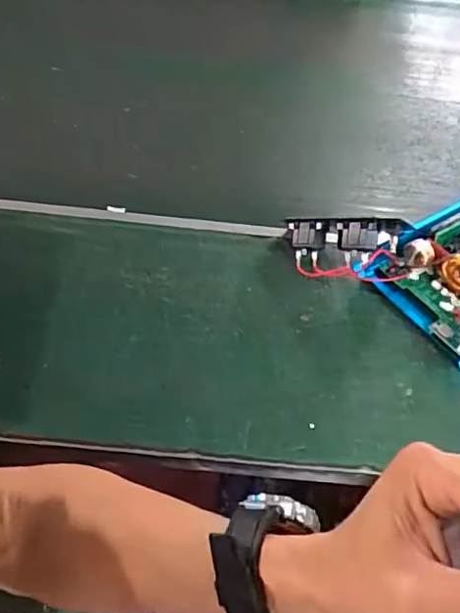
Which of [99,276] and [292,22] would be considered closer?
[99,276]

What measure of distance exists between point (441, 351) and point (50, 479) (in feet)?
1.265

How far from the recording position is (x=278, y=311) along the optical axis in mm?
586

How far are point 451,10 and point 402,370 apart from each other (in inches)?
40.61

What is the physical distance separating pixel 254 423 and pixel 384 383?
0.437 feet

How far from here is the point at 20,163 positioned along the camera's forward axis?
1060mm

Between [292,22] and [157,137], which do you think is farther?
[292,22]

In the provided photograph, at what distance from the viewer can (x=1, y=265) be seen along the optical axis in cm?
58.2

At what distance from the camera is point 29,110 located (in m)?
0.979

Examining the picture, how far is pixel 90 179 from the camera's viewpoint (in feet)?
3.380

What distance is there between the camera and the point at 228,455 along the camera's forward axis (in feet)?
1.595

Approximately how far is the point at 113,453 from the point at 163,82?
1.736ft

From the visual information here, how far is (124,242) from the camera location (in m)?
0.616

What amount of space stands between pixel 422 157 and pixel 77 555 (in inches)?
27.34

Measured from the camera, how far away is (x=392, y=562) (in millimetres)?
249

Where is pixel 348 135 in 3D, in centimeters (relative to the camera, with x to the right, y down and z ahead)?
(19.4, -27.9, 90.0)

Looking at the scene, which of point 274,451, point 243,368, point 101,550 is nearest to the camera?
point 101,550

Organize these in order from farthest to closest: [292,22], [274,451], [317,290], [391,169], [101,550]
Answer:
[292,22] → [391,169] → [317,290] → [274,451] → [101,550]

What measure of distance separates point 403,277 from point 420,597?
0.416m

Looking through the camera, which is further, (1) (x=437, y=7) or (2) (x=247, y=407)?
(1) (x=437, y=7)

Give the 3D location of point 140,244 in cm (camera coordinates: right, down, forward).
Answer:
(-10.0, -6.9, 61.9)

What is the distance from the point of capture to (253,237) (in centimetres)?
65.3

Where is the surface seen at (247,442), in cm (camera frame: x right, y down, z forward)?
(1.4, 11.5, 49.3)
